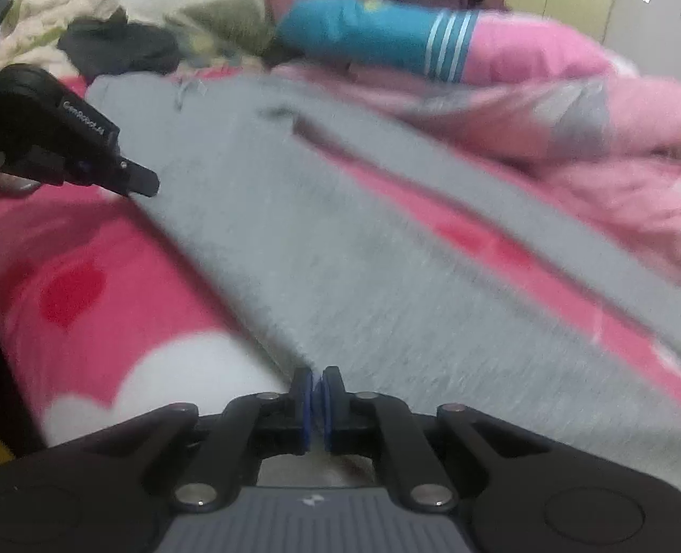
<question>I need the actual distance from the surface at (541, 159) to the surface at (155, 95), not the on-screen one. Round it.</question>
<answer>approx. 66 centimetres</answer>
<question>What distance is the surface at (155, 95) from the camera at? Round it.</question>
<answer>approx. 50 centimetres</answer>
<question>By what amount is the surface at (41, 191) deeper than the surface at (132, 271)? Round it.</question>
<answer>approx. 4 centimetres</answer>
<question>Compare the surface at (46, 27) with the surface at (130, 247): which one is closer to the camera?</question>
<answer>the surface at (130, 247)</answer>
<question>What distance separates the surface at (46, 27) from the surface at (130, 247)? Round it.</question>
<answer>approx. 71 centimetres</answer>
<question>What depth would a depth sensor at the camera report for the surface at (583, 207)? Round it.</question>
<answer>approx. 58 centimetres</answer>
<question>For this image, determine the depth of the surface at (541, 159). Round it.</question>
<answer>approx. 65 centimetres</answer>
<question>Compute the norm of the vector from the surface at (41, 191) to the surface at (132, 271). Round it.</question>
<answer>approx. 14 centimetres</answer>
